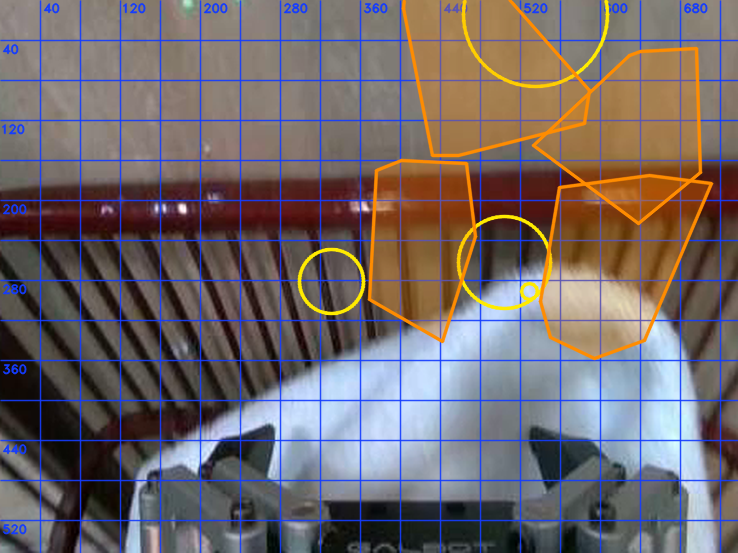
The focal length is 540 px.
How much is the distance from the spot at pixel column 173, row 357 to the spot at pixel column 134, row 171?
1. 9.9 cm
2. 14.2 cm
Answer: 1. 9.9 cm
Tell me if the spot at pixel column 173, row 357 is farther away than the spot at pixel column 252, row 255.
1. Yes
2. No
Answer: 1. Yes
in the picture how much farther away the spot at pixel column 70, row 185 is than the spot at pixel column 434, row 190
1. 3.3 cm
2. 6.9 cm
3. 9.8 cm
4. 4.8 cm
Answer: 1. 3.3 cm
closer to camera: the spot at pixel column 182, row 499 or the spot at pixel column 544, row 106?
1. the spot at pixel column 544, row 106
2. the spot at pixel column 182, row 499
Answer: 2. the spot at pixel column 182, row 499
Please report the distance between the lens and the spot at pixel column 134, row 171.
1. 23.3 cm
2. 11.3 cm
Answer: 1. 23.3 cm
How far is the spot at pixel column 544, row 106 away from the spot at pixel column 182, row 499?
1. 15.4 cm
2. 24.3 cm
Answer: 1. 15.4 cm
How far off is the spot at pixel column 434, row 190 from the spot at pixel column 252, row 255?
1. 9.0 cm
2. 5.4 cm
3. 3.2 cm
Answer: 1. 9.0 cm
